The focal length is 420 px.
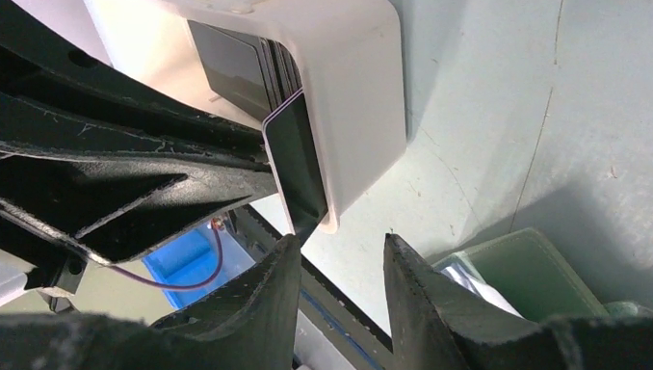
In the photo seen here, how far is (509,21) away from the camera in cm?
14.1

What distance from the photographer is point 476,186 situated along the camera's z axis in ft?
0.632

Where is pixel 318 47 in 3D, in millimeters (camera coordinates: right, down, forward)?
(-3, -47, 144)

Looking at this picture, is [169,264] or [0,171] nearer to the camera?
[0,171]

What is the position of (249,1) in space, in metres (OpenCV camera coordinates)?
(-0.034, -0.081, 0.186)

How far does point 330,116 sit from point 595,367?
13.2 centimetres

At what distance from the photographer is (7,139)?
12.3 centimetres

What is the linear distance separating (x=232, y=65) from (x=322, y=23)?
12.1 cm

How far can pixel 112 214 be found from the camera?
15.9cm

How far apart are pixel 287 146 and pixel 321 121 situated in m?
0.016

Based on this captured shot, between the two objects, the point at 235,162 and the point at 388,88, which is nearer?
the point at 235,162

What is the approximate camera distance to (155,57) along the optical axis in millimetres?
352

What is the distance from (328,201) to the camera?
17.6 cm

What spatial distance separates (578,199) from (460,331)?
12.2 cm

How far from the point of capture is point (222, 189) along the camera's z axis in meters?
0.161

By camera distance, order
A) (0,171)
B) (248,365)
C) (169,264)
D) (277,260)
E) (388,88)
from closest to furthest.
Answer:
1. (248,365)
2. (277,260)
3. (0,171)
4. (388,88)
5. (169,264)

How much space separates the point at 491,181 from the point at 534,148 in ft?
0.096

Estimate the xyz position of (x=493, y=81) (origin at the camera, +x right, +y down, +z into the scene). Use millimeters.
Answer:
(64, -40, 157)

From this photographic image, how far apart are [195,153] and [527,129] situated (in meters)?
0.124

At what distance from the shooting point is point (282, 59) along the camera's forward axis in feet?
0.719

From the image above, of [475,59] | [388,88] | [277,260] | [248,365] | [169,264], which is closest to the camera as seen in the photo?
[248,365]

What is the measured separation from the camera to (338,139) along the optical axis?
6.43 inches
